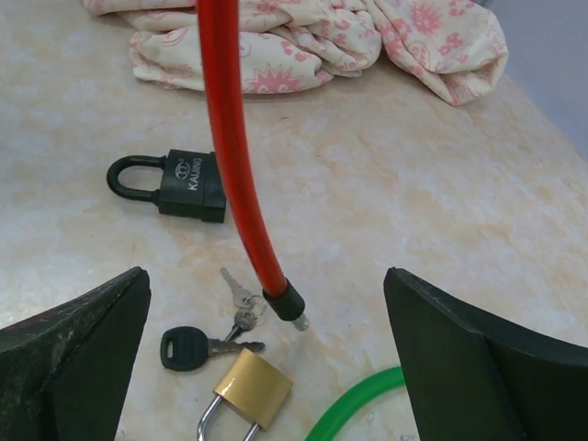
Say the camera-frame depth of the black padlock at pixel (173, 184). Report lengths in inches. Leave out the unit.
11

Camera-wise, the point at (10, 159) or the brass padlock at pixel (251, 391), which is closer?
brass padlock at pixel (251, 391)

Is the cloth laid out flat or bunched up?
Bunched up.

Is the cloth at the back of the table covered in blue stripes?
No, it has a pink floral pattern.

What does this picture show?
A gripper's two dark fingers are over a light tabletop with padlocks, keys, a red tube or cable, a green one and a floral cloth.

